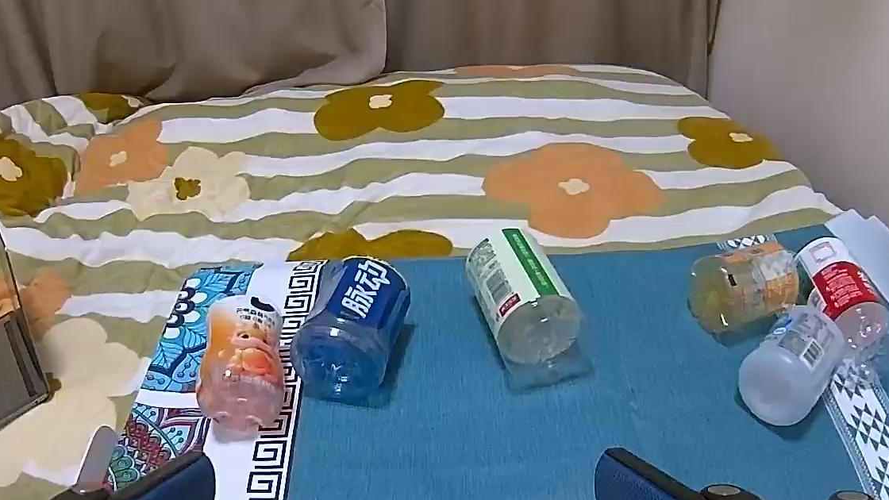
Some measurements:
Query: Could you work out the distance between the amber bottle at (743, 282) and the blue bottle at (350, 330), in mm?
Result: 283 millimetres.
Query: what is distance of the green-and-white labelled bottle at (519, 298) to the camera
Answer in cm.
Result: 37.9 centimetres.
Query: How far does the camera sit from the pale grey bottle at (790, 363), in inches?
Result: 12.5 inches.
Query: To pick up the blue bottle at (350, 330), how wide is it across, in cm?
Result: 6.1 centimetres.
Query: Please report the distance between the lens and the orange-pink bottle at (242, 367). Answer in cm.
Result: 35.5 centimetres.
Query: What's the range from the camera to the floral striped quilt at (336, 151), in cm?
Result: 105.3 centimetres.
